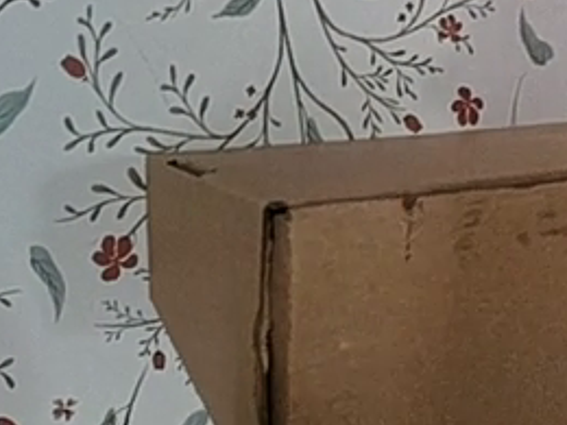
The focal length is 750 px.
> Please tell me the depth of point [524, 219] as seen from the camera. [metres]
The camera is 0.127 m from point [524, 219].
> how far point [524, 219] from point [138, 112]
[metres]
Best guess: 0.195 m.
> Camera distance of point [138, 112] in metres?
About 0.290 m from the camera.
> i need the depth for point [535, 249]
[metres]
The depth is 0.129 m.
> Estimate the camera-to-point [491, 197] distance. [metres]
Maybe 0.125 m.
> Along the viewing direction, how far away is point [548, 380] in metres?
The camera is 0.138 m from point [548, 380].
